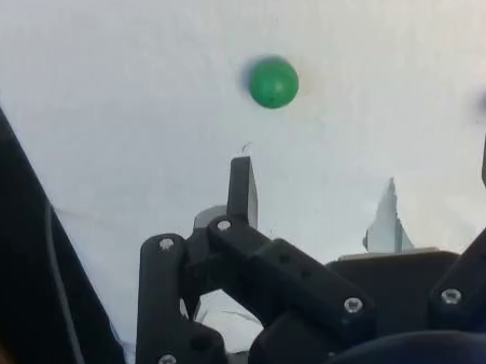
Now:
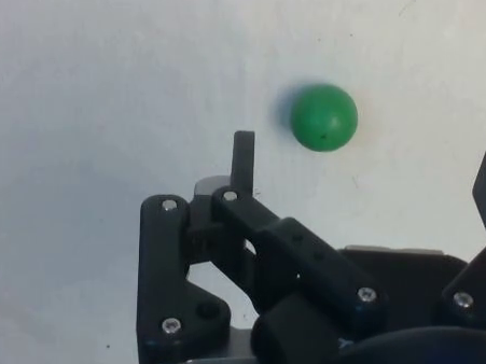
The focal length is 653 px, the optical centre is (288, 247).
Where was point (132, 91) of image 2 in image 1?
[138, 90]
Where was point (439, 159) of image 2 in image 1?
[376, 90]
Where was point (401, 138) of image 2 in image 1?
[341, 81]
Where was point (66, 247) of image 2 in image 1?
[129, 205]
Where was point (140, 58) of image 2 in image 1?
[136, 67]
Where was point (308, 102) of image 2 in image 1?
[256, 75]
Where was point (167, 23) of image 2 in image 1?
[146, 39]
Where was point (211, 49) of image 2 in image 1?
[182, 49]
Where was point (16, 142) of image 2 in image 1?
[74, 140]
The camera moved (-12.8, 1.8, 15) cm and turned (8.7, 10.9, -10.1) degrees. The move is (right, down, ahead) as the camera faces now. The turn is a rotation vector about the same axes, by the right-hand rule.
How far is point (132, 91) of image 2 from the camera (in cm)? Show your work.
In image 1: (138, 90)
Lens distortion: small
Corrected for the turn = (138, 90) rotated by (-8.7, -10.9, 10.1) degrees = (29, 150)
Parallax in x = 29 - 132 = -103 px
Pixels from centre = 29 - 288 = -259 px
Depth = (focal length * move right - pixels from centre * move ahead) / parallax = (653 * (-12.8) - (-259) * 15) / (-103) = (-8358.4 - (-3885)) / (-103) = -4473.4 / (-103) = 43.4 cm
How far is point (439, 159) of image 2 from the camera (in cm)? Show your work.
In image 1: (376, 90)
Lens distortion: small
Corrected for the turn = (376, 90) rotated by (-8.7, -10.9, 10.1) degrees = (268, 199)
Parallax in x = 268 - 439 = -171 px
Pixels from centre = 268 - 288 = -20 px
Depth = (focal length * move right - pixels from centre * move ahead) / parallax = (653 * (-12.8) - (-20) * 15) / (-171) = (-8358.4 - (-300)) / (-171) = -8058.4 / (-171) = 47.1 cm
